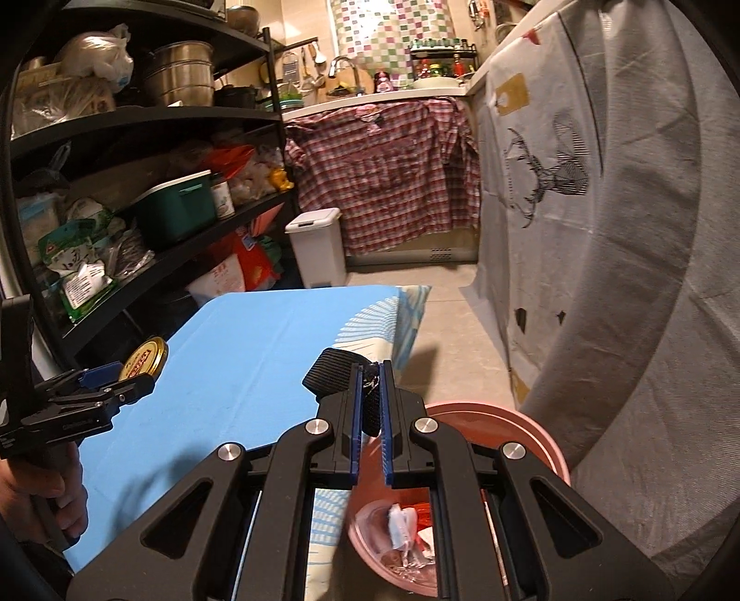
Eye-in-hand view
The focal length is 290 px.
**Question:** i need the depth for the point at column 333, row 282
(A) 477.8 cm
(B) 949.8 cm
(C) 240.4 cm
(D) 120.9 cm
**Answer:** (D)

**Question:** From this vantage point, how far off is the point at column 271, row 229?
(A) 72.1 cm
(B) 122.2 cm
(C) 207.2 cm
(D) 351.1 cm
**Answer:** (B)

**Question:** Of the point at column 465, row 290 and the point at column 132, row 330, which one is farther from the camera?
(A) the point at column 465, row 290
(B) the point at column 132, row 330
**Answer:** (A)

**Question:** How far from the camera would you say the point at column 143, row 207 is?
(A) 52.2 cm
(B) 88.0 cm
**Answer:** (A)

